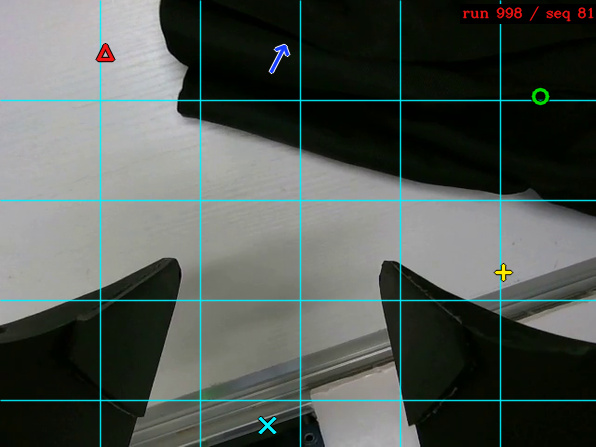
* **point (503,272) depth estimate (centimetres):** 30
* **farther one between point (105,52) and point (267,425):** point (267,425)
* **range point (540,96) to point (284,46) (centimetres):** 15
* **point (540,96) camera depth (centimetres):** 20
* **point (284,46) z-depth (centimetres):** 20
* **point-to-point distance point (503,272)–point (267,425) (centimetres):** 23
